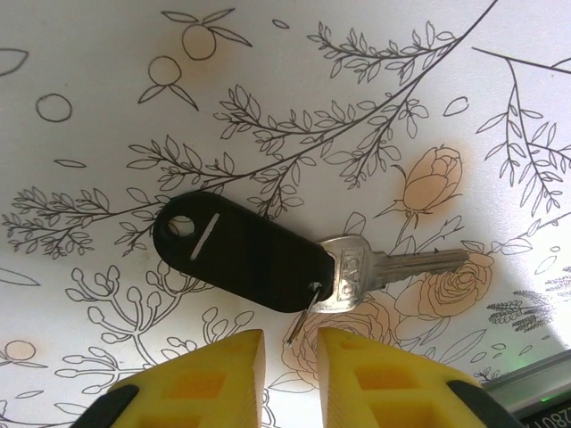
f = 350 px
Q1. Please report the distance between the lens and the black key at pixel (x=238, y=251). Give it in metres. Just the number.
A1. 0.087

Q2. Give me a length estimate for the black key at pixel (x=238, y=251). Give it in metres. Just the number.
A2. 0.050

